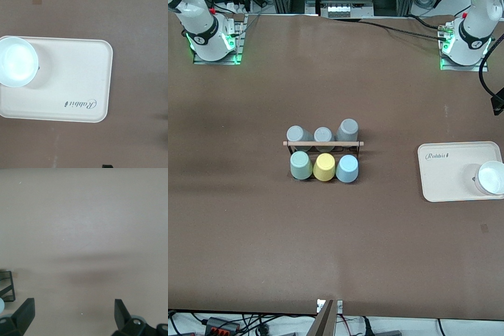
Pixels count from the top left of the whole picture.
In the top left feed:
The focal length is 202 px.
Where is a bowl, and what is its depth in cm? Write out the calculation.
Pixel: (13, 60)
Opposite edges: (14, 37), (14, 87)
Apparent size = 87 - 37 = 50 px
Actual size ≈ 12.2 cm
Distance = focal length * actual size / apparent size = 202 * 12.2 / 50 = 49.3 cm
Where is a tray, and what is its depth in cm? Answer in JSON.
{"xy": [85, 75], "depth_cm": 53.5}
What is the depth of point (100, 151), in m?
0.574
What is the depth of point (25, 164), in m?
0.591
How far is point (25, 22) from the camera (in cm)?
51.7
